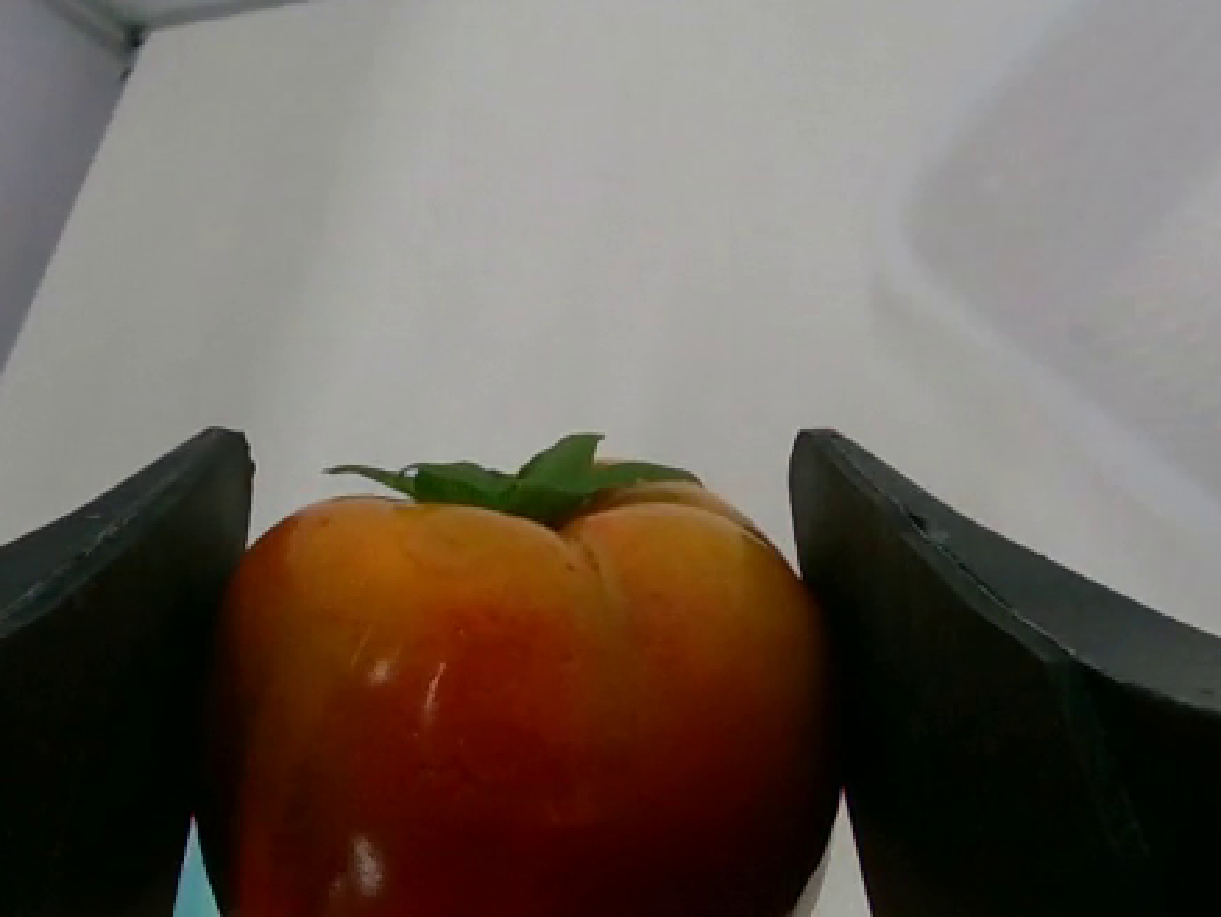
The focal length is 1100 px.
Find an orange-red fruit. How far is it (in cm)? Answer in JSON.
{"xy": [511, 740], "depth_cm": 9.9}
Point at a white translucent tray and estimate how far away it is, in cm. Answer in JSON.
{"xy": [1175, 224], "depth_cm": 39.9}
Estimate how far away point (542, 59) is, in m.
0.622
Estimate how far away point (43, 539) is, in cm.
10.1
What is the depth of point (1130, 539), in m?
0.365
